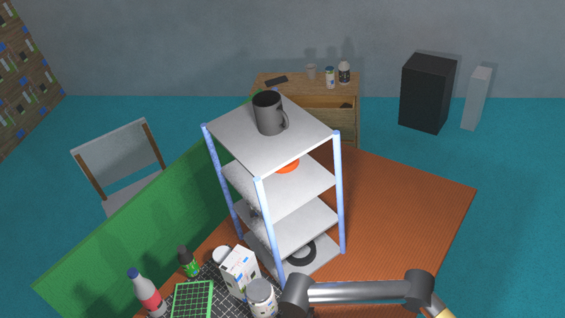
- Next: the bottle at (147, 293) or the spot at (543, 257), which is closer to the camera?
- the bottle at (147, 293)
- Work out how far the spot at (164, 278) is from the camera's viewpoint. [metres]
- approximately 1.82 meters
- If I'm looking through this camera, how far away is the mug at (270, 114), in metres?
- approximately 1.04 meters
